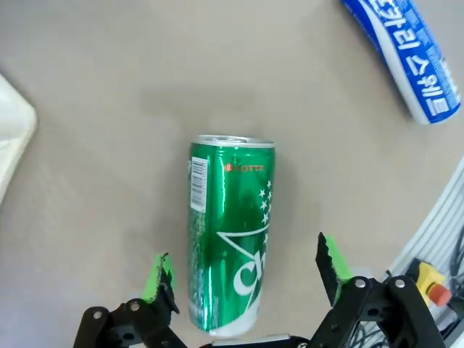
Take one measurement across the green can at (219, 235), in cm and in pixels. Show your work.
Actual span ≈ 4.7 cm
Edge pixels: (189, 234), (267, 239)
Span in the image = √((267 - 189)² + (239 - 234)²) = 78 px
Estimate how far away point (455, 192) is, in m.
0.398
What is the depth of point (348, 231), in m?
0.215
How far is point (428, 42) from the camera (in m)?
0.135
